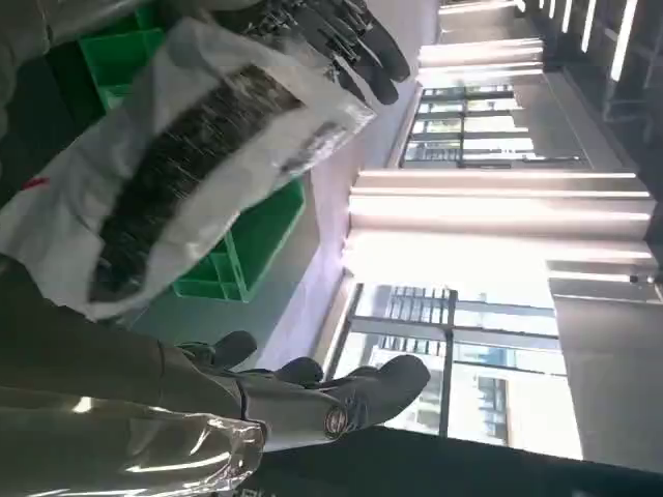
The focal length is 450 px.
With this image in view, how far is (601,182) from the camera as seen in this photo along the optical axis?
2.713 m

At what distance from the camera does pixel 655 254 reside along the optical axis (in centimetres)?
255.0

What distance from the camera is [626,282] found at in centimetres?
261.5

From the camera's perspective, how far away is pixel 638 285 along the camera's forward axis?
258.3 centimetres

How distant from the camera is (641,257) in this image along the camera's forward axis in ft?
8.377

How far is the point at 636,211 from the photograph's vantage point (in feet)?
8.350

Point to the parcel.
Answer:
(179, 155)
